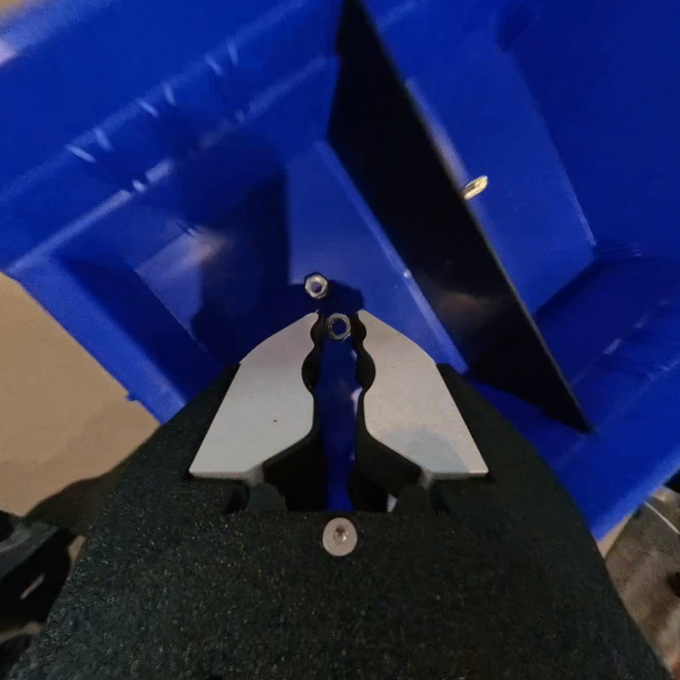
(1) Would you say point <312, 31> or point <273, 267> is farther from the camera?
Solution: Point <273, 267>.
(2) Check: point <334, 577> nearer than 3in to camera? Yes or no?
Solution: Yes.
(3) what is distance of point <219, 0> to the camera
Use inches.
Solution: 2.9in.
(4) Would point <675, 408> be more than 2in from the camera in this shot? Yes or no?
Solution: Yes.
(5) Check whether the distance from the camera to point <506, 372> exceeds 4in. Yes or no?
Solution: Yes.
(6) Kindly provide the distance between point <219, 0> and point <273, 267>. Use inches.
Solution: 4.1in.
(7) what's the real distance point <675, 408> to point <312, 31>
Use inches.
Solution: 8.2in.
